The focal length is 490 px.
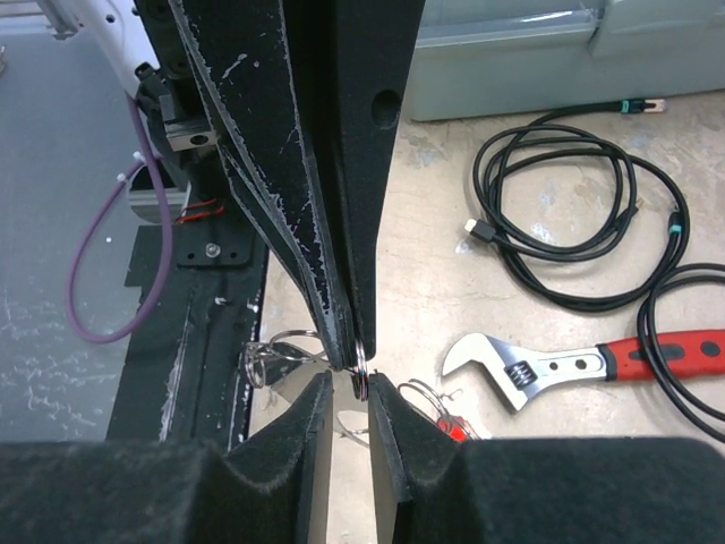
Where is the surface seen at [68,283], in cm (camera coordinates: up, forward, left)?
(-1.1, 44.9, 27.2)

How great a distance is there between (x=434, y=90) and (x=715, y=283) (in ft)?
0.969

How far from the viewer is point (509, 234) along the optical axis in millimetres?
432

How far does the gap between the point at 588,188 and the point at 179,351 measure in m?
0.397

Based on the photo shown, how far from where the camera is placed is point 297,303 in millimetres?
431

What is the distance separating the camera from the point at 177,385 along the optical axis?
399 millimetres

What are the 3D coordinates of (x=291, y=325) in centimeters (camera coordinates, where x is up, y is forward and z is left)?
(-4.6, 42.1, 6.1)

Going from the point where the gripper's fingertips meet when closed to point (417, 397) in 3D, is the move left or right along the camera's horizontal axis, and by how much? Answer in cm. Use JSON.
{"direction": "right", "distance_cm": 4.6}

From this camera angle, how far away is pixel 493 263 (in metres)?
0.433

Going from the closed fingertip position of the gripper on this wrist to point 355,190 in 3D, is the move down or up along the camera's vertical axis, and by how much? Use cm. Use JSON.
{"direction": "up", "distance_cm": 4.9}

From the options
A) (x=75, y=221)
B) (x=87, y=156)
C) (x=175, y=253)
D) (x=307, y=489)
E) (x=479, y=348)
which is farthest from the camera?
(x=87, y=156)

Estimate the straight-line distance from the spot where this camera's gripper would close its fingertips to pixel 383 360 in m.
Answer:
0.257

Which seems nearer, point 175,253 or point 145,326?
point 145,326

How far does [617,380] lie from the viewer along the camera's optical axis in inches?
14.52

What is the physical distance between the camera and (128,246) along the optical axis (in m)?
0.465

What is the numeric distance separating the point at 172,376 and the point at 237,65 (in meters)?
0.352

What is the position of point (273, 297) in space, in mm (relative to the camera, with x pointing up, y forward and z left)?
(-23, 435, 79)

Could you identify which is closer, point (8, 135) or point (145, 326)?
point (145, 326)

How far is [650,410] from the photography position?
365 mm

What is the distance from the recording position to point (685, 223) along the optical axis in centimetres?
42.1

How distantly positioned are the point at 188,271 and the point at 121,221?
3.82 inches

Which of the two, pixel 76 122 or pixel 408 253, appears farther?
pixel 76 122

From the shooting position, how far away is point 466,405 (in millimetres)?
377

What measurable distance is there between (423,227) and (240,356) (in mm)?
199

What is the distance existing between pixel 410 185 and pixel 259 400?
24.4cm

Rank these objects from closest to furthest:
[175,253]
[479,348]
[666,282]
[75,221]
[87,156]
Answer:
[479,348] < [666,282] < [175,253] < [75,221] < [87,156]

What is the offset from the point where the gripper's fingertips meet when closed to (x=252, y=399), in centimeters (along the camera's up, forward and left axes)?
(-7.5, 24.6, 8.6)
